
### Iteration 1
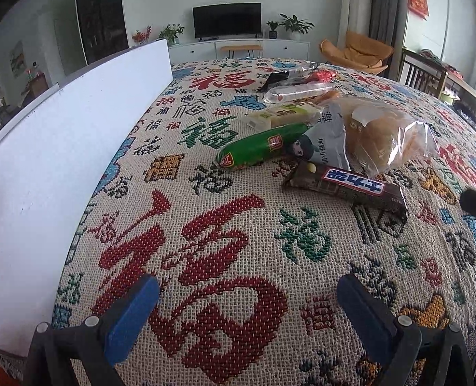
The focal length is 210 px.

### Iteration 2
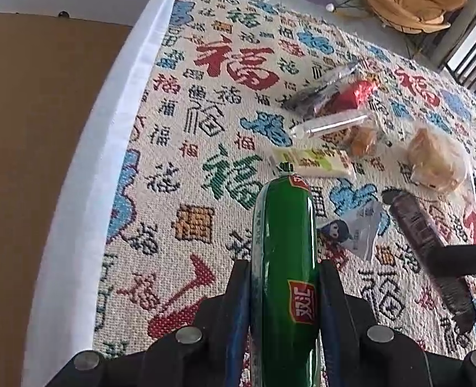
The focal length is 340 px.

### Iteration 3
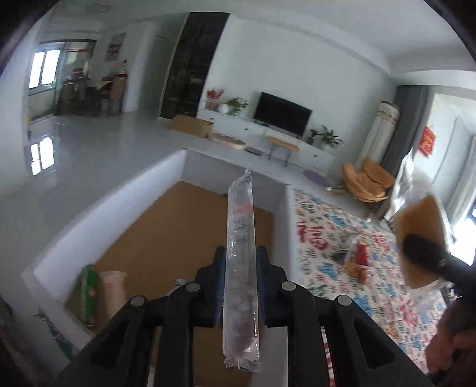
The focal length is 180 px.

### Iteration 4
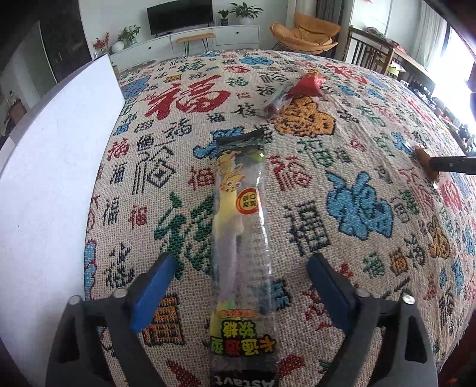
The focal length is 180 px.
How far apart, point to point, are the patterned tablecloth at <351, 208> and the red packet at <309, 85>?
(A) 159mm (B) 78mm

(A)

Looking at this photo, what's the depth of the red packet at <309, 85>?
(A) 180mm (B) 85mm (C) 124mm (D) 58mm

(A)

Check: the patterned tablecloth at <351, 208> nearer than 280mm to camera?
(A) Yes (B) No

(A)

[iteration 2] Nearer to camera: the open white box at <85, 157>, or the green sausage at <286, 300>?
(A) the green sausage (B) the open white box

(A)

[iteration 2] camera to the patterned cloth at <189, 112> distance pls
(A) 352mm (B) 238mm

(A)

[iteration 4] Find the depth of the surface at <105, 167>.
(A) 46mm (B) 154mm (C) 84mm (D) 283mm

(B)

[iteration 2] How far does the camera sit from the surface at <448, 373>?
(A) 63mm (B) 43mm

(A)

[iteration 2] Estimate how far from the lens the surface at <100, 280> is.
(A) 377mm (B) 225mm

(B)

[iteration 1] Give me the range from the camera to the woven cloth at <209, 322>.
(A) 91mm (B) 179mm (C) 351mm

(A)

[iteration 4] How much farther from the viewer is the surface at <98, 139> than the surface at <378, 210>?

21mm

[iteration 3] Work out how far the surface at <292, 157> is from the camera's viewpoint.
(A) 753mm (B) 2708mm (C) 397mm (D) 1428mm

(B)

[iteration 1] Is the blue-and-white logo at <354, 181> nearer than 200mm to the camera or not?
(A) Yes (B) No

(A)

